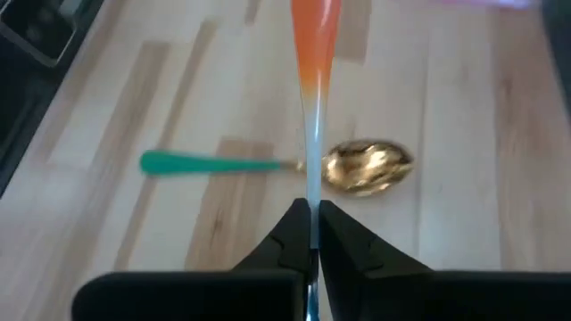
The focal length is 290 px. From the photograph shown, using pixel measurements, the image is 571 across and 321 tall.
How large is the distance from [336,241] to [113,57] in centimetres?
24.4

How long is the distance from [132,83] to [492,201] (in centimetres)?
25.9

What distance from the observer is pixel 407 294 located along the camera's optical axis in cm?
4.2

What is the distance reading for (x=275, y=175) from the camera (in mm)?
185

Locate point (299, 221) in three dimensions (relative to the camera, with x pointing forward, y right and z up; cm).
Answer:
(8.4, 0.4, -1.7)

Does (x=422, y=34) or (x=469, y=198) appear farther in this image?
(x=422, y=34)

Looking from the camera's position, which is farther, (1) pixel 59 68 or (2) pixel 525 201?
(1) pixel 59 68

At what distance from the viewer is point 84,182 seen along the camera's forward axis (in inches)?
7.73

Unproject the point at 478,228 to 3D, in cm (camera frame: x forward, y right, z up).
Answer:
(16.3, 11.0, -3.8)

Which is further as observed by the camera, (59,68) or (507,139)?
(59,68)

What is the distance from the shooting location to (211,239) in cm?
17.5

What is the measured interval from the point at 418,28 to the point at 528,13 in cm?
7.9

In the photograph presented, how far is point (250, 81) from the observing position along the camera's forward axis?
0.212 m

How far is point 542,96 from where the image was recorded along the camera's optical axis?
187 mm

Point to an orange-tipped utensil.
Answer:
[311, 98]

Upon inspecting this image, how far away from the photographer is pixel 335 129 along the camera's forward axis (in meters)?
0.193

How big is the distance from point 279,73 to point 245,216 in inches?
4.18

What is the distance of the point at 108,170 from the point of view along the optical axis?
0.198 metres
